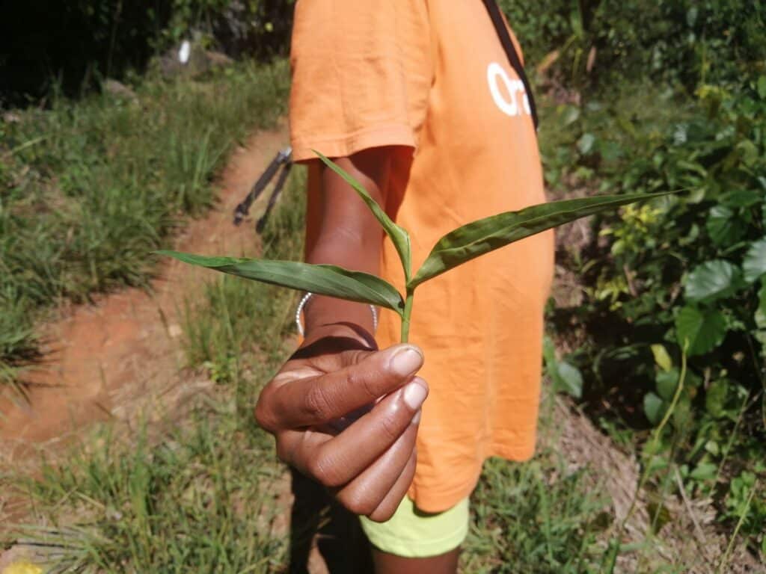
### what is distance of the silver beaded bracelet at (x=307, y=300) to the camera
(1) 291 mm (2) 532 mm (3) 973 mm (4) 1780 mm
2

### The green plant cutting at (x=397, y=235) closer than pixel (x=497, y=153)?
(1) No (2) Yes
2

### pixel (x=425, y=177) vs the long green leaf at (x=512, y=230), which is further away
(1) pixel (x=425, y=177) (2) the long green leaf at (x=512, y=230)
1

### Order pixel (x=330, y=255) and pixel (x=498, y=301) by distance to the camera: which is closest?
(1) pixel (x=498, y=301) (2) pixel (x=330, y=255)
2

